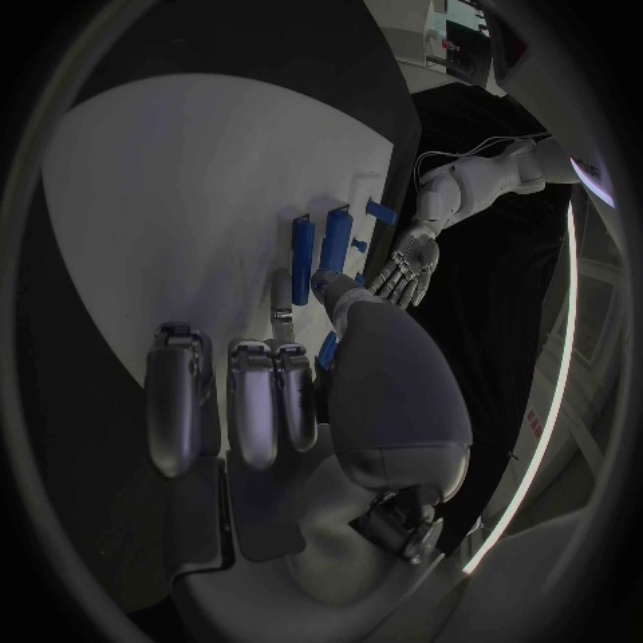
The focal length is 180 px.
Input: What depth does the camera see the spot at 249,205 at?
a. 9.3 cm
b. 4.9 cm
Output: a. 9.3 cm
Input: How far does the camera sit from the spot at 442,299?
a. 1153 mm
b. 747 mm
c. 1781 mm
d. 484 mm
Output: b. 747 mm
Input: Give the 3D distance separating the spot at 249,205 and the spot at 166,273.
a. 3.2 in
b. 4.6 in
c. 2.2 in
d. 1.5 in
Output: c. 2.2 in
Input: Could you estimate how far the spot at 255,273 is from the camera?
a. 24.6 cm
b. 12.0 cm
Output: b. 12.0 cm
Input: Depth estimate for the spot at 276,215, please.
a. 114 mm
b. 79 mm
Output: a. 114 mm
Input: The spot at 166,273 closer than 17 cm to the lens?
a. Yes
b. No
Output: a. Yes
